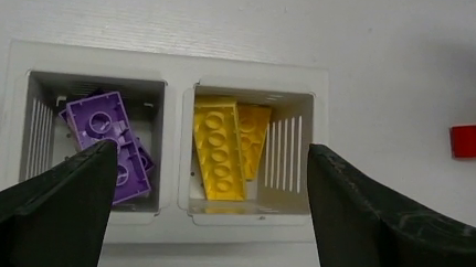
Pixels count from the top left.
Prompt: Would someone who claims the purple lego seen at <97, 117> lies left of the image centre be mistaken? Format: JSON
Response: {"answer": "no"}

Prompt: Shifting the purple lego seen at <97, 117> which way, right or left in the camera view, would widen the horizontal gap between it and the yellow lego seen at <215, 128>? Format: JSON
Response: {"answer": "left"}

